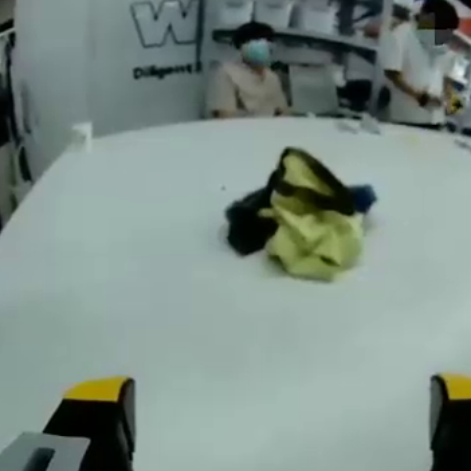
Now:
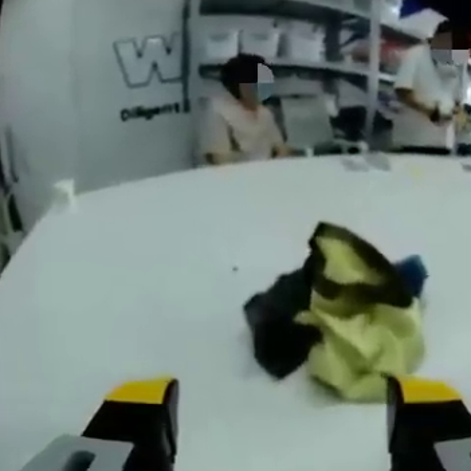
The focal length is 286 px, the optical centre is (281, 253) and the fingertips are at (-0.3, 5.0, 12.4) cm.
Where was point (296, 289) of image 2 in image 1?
[264, 194]
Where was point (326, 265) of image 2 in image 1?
[285, 173]
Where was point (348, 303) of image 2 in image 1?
[300, 202]
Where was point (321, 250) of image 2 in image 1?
[284, 164]
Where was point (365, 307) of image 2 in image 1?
[316, 211]
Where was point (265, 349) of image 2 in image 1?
[235, 233]
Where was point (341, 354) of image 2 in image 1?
[290, 238]
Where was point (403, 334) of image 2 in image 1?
[342, 233]
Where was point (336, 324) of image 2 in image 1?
[289, 216]
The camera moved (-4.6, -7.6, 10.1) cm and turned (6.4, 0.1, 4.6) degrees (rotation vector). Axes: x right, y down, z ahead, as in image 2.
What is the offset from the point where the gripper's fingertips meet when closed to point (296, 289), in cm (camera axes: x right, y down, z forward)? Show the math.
In image 1: (264, 194)
Lens distortion: small
With the camera's turn undone = (264, 194) rotated by (-6.4, -0.1, -4.6) degrees = (260, 228)
Disparity in y = 228 - 289 = -61 px
Pixels from centre = 228 - 253 = -25 px
Depth = (focal length * move down - pixels from centre * move ahead) / disparity = (286 * (-7.6) - (-25) * 10.1) / (-61) = (-2173.6 - (-252.5)) / (-61) = -1921.1 / (-61) = 31.5 cm
Right of the camera = (x - centre x) * depth / focal length = (296 - 281) * 31.5 / 286 = 1.7 cm
Down from the camera = (y - centre y) * depth / focal length = (289 - 253) * 31.5 / 286 = 4.0 cm
Offset = (right, down, depth) - fingertips = (1.7, 4.0, 31.5) - (-0.3, 5.0, 12.4) = (2.0, -1.0, 19.1) cm
If I closed now, would that point be between the fingertips? no
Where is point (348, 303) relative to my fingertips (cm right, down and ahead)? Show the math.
In image 1: (300, 202)
Lens distortion: small
With the camera's turn undone = (300, 202) rotated by (-6.4, -0.1, -4.6) degrees = (296, 233)
Disparity in y = 233 - 303 = -70 px
Pixels from centre = 233 - 253 = -20 px
Depth = (focal length * move down - pixels from centre * move ahead) / disparity = (286 * (-7.6) - (-20) * 10.1) / (-70) = (-2173.6 - (-202)) / (-70) = -1971.6 / (-70) = 28.2 cm
Right of the camera: about 6.8 cm
Down from the camera: about 5.1 cm
Offset = (right, down, depth) - fingertips = (6.8, 5.1, 28.2) - (-0.3, 5.0, 12.4) = (7.1, 0.1, 15.8) cm
If I closed now, would that point be between the fingertips? no
